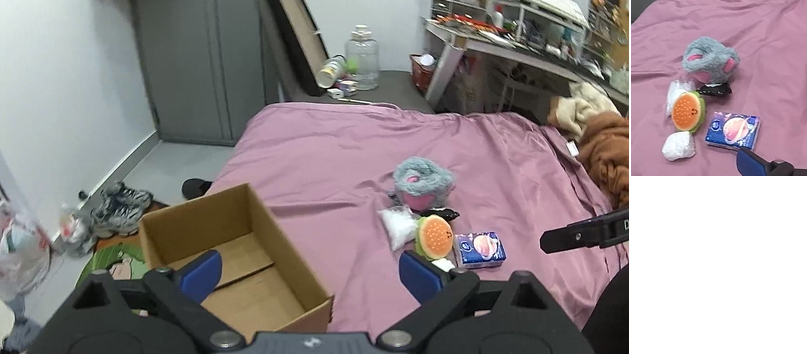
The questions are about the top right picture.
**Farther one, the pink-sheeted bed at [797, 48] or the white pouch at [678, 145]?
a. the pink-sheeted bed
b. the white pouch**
a.

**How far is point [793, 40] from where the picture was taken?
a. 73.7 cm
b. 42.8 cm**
b.

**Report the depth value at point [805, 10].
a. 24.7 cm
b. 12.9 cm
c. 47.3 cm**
c.

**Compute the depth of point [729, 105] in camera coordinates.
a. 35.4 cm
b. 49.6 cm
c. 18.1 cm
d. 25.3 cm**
a.

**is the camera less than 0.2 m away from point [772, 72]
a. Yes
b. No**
b.

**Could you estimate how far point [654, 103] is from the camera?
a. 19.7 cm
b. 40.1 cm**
b.

